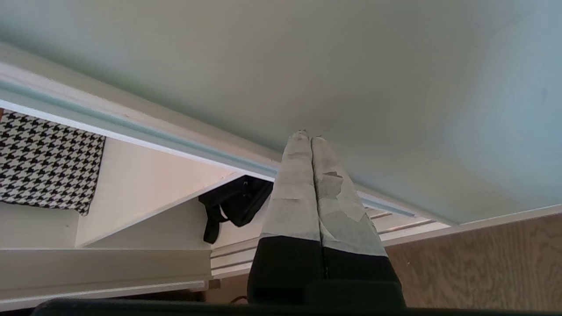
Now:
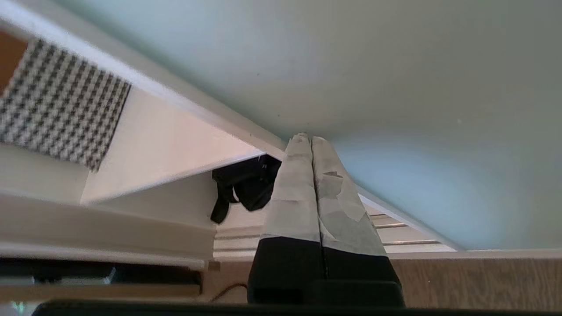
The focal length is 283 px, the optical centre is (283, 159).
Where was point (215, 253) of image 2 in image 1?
[213, 272]
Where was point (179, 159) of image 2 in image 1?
[162, 193]
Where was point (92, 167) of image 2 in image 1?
[81, 211]
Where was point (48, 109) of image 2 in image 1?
[32, 165]
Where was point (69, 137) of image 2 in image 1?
[56, 186]
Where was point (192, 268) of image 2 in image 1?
[193, 290]
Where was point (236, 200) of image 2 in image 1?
[225, 218]
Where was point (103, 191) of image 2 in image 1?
[96, 232]
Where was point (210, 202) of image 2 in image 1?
[201, 224]
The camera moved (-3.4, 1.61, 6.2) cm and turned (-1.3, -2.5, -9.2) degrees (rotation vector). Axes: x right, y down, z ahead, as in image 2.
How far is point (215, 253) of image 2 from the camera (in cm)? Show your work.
In image 1: (213, 272)
Lens distortion: small
With the camera's turn undone = (213, 272) rotated by (1.3, 2.5, 9.2) degrees = (210, 252)
Shift in x = 210 − 215 = -5 px, too small to triangulate
Depth ≈ 104.2 cm
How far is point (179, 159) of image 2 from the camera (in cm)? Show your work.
In image 1: (162, 193)
Lens distortion: small
With the camera's turn undone = (162, 193) rotated by (1.3, 2.5, 9.2) degrees = (173, 168)
Shift in y = 168 − 159 = 9 px, too small to triangulate
Depth ≈ 48.5 cm
